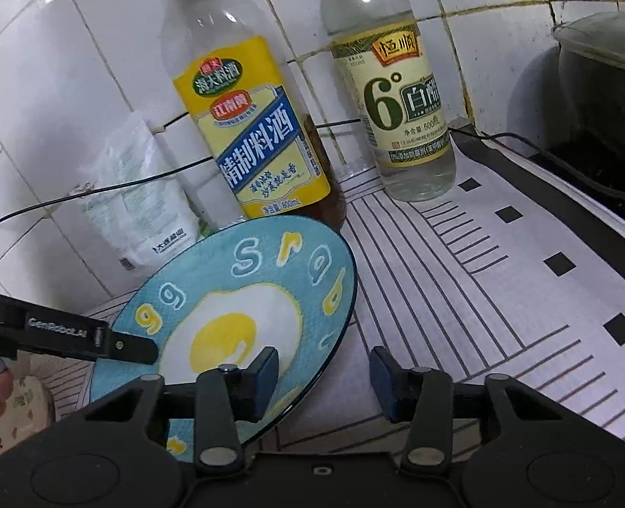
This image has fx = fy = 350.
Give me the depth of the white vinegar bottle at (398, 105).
approx. 224 mm
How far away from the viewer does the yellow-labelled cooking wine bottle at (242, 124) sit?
approx. 229 mm
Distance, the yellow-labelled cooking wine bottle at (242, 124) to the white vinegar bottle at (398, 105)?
approx. 109 mm
